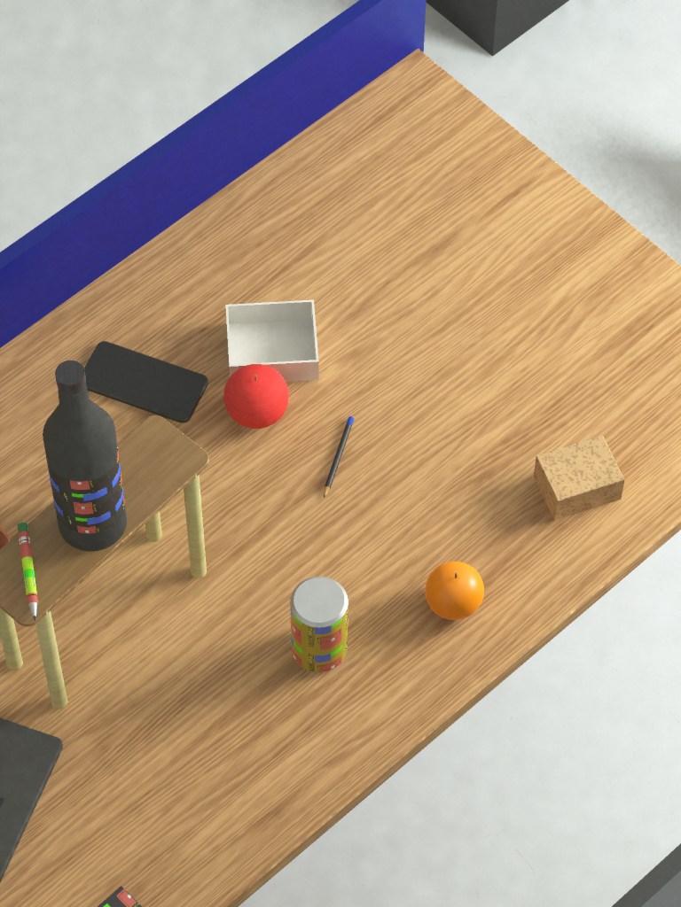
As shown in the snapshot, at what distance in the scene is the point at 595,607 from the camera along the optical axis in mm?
3996

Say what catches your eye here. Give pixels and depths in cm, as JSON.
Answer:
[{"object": "tray", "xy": [274, 337], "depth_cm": 329.4}, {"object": "bottle", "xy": [83, 465], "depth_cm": 270.8}]

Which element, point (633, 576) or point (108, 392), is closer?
point (108, 392)

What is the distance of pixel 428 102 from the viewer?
3498mm

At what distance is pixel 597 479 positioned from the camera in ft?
10.286

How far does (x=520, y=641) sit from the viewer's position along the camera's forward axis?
121.04 inches

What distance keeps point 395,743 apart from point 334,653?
0.126 m

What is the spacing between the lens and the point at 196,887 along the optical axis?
2911 millimetres

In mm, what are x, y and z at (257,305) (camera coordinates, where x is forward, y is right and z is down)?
(3274, -104, -187)

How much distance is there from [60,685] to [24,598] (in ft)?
0.600

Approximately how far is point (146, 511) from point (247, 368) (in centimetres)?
36.1

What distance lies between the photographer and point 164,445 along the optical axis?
9.627ft

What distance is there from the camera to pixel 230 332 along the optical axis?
3298mm

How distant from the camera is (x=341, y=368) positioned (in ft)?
10.741

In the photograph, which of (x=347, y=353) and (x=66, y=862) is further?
(x=347, y=353)

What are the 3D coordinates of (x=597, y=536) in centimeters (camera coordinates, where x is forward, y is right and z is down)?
(315.0, 31.0, 10.0)

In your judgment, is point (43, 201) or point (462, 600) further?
point (43, 201)

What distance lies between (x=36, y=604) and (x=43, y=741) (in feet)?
0.787
